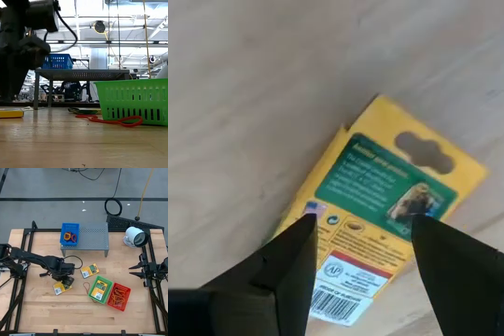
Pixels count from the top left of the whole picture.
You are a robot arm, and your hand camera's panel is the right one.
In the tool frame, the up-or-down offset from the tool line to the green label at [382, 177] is 0.8cm up.
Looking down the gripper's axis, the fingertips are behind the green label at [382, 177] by 2.5cm.
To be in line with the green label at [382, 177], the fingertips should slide 0.9cm to the right.
